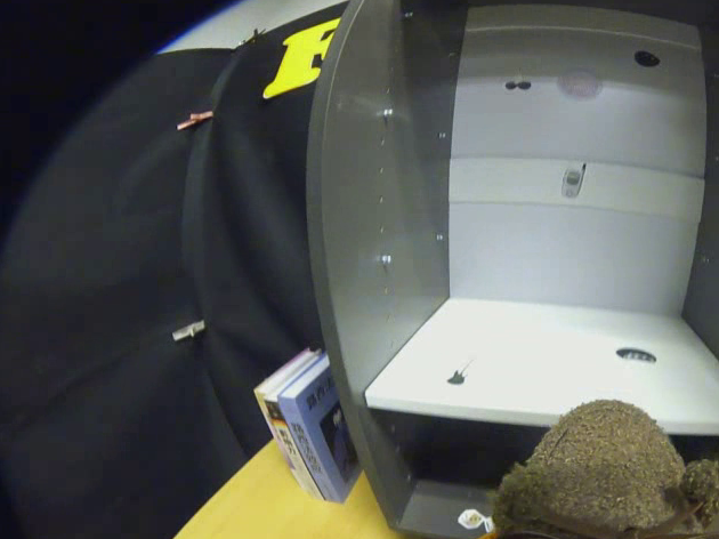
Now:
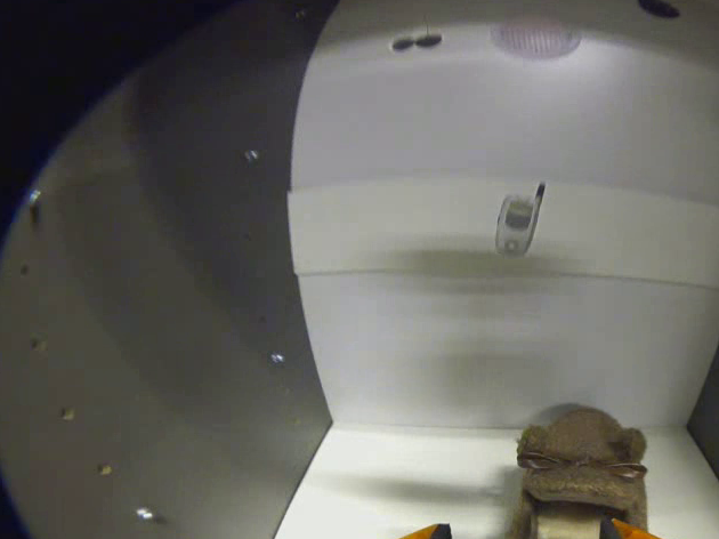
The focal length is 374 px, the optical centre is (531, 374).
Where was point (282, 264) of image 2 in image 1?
[444, 196]
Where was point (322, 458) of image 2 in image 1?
[440, 314]
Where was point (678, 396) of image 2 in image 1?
[671, 292]
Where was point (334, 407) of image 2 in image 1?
[454, 285]
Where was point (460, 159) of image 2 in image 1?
[545, 150]
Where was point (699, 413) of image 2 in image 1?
[687, 304]
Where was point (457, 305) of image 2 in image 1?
[539, 224]
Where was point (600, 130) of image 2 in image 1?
[615, 137]
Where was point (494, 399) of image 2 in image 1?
[557, 285]
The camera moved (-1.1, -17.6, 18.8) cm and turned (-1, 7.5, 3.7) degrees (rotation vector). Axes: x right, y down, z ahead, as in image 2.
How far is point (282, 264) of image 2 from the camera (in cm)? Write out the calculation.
Same point in image 1: (444, 196)
Lens distortion: too large to triangulate
Depth by eye ≈ 21.1 cm
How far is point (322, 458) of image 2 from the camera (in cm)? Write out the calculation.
Same point in image 1: (440, 314)
Lens distortion: too large to triangulate
Depth by eye ≈ 27.2 cm
